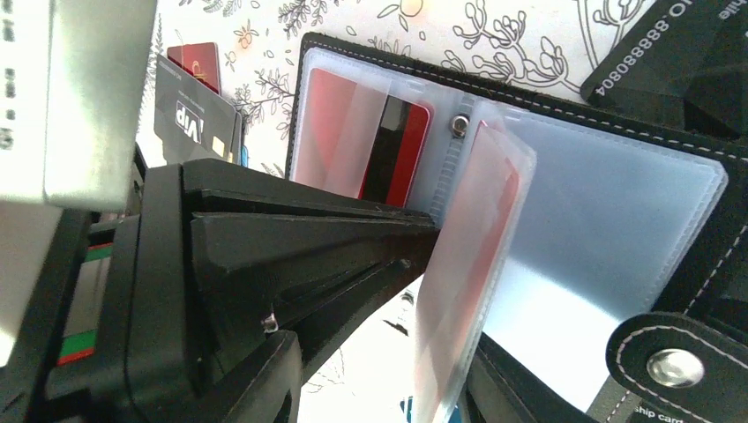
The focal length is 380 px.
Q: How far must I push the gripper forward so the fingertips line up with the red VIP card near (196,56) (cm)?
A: 15.5 centimeters
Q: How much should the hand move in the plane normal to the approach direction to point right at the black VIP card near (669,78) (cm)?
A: 6.8 centimeters to the right, 6.2 centimeters up
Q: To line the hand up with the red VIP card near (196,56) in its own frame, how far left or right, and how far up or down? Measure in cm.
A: 10.7 centimeters to the left, 6.1 centimeters up
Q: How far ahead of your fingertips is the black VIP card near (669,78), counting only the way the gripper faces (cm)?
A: 2.6 centimeters
